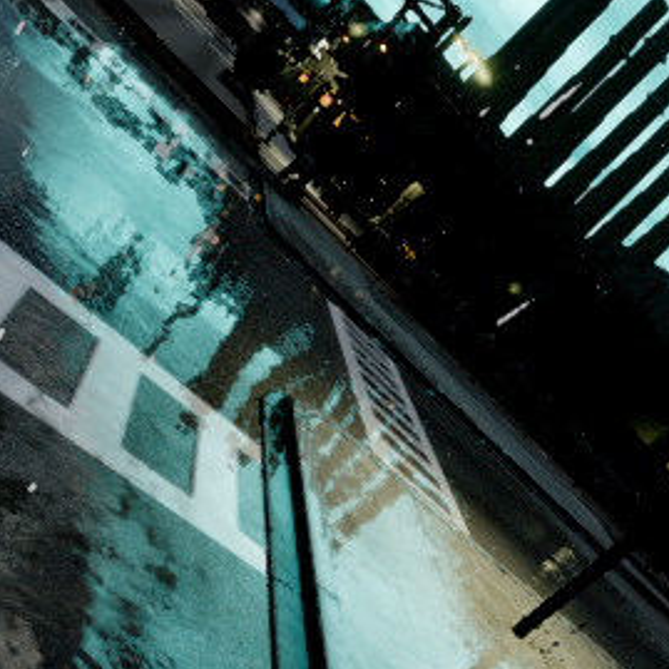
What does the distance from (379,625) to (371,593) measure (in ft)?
1.87

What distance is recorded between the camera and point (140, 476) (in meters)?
7.41

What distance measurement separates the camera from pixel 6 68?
1528 cm

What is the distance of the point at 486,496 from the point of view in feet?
65.0

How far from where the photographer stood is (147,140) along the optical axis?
2045 cm

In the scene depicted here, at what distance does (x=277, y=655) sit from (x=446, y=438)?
50.8 feet

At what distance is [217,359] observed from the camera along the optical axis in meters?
11.8

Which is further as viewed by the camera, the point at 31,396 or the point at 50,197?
the point at 50,197

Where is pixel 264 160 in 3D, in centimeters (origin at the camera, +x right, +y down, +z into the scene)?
(-277, -680, 3592)

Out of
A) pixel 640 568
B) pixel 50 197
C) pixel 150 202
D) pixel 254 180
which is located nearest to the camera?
pixel 50 197

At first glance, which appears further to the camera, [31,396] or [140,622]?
[31,396]

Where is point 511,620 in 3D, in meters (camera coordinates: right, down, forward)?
(2.82, 4.57, 11.94)

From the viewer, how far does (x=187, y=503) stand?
7.66 metres

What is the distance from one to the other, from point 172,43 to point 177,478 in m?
42.5

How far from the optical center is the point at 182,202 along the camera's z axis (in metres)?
18.2

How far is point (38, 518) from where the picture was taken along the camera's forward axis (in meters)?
5.81

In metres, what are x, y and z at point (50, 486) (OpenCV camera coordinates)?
(-2.19, 1.21, 6.25)

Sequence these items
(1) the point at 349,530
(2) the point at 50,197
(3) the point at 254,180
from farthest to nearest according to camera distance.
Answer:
1. (3) the point at 254,180
2. (2) the point at 50,197
3. (1) the point at 349,530

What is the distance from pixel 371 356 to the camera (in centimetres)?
2216

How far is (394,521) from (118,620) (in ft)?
20.7

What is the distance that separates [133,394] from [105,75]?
15.9m

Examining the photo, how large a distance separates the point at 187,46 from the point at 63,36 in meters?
33.6

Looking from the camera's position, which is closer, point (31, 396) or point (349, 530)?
point (31, 396)
